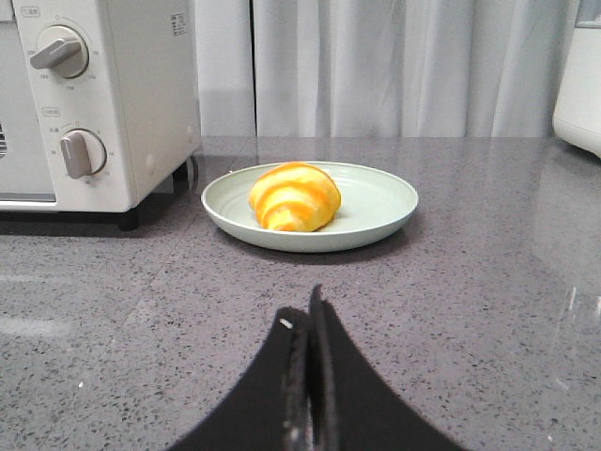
Compared with the white appliance located at [584, 85], is the spot at [245, 85] closer to the camera?
Answer:
no
Guess how far the spot at [574, 77] is from the lens. Report lengths in centimetres.
Answer:
61.3
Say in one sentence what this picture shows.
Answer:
A yellow-orange item sits on a pale green plate on a speckled counter, with a white appliance to the left and a dark gripper in the foreground.
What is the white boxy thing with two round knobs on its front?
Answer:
It is a kitchen appliance that looks like a toaster oven or microwave.
70 cm — is the spot at [118, 259] closer than that to the camera?
Answer:
yes
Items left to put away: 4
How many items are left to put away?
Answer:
4 items
Guess how far the spot at [514, 350] is from the lens. Report lengths in centimetres.
Answer:
26.2
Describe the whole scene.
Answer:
A speckled, shiny countertop fills most of the view, with a pale dish holding a rounded yellow and orange item near the back. A white appliance with knobs stands on the left, and part of another white object shows at the right edge. Behind them is a pale, vertically ridged backdrop, and dark gripper fingers reach in from the bottom.
